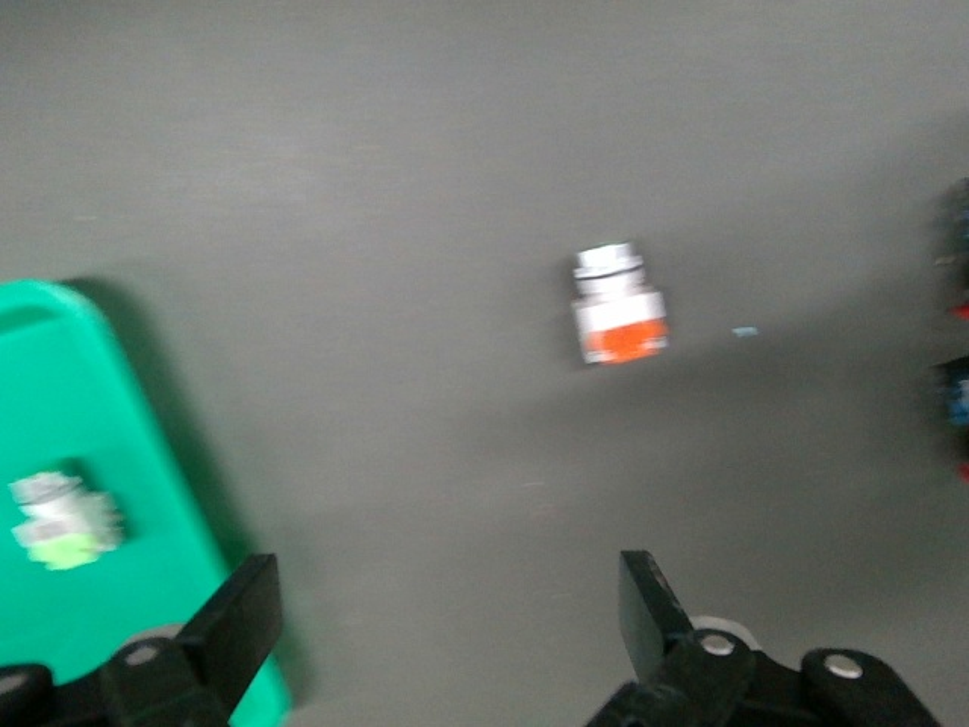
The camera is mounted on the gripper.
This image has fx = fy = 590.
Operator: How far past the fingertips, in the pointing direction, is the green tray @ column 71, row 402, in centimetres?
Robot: 19.9
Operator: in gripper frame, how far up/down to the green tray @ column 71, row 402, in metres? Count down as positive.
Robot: -0.025
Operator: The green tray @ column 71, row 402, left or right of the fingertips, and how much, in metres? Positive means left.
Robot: +0.249
